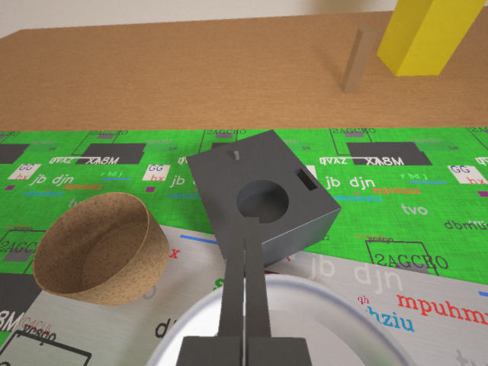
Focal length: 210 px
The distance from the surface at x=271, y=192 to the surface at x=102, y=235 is 22 cm.
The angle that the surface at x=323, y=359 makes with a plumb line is 90 deg.
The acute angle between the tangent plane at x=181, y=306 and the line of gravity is 90 deg.
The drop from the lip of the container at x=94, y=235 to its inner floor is 6 cm.
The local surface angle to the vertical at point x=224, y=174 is 90 deg.
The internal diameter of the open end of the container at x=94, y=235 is 10 cm.
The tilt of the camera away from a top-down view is 39 deg.
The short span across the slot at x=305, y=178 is 1 cm.
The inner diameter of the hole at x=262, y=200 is 5 cm.
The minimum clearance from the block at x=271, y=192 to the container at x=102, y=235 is 5 cm.
